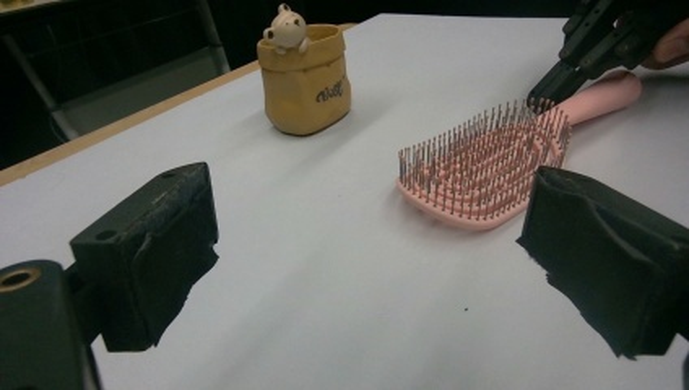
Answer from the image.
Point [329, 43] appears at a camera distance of 295 millimetres.
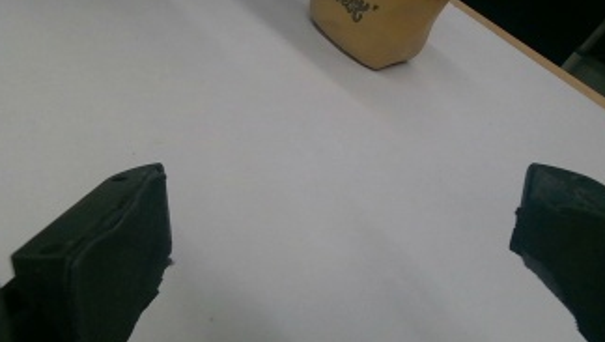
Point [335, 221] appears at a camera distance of 171 millimetres.
